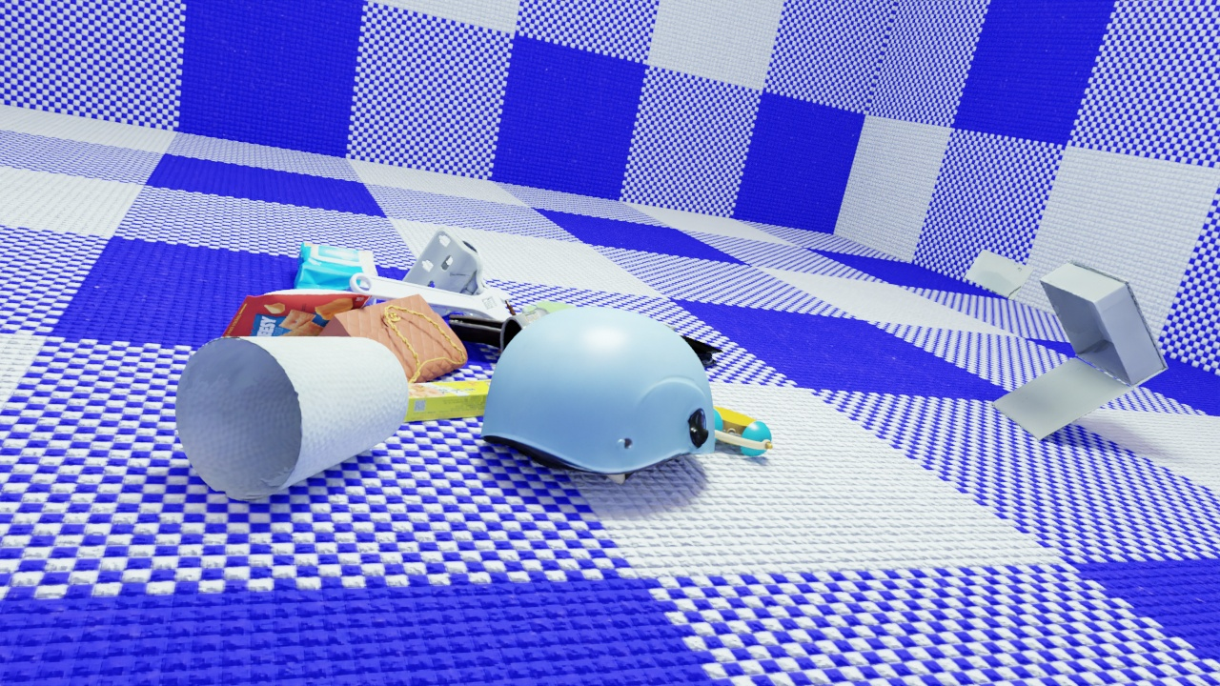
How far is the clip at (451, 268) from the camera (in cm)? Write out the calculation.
Opposite edges: (429, 240), (485, 291)
Real size across the view ≈ 11.3 cm
Apparent size = √((485 - 429)² + (291 - 240)²) = 76 px
Focal length ≈ 870 px
Depth = focal length · real size / apparent size = 870 · 11.3 / 76 = 129.4 cm
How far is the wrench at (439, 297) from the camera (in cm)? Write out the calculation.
Opposite edges: (350, 288), (507, 306)
Real size across the view ≈ 21.4 cm
Apparent size = √((507 - 350)² + (306 - 288)²) = 158 px
Depth = focal length · real size / apparent size = 870 · 21.4 / 158 = 117.8 cm
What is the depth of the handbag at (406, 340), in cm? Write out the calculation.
Opposite edges: (349, 310), (461, 366)
Real size across the view ≈ 14.8 cm
Apparent size = √((461 - 349)² + (366 - 310)²) = 125 px
Depth = focal length · real size / apparent size = 870 · 14.8 / 125 = 103.0 cm
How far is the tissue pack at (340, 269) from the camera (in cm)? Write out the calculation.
Opposite edges: (298, 264), (376, 275)
Real size across the view ≈ 11.9 cm
Apparent size = √((376 - 298)² + (275 - 264)²) = 79 px
Depth = focal length · real size / apparent size = 870 · 11.9 / 79 = 131.1 cm
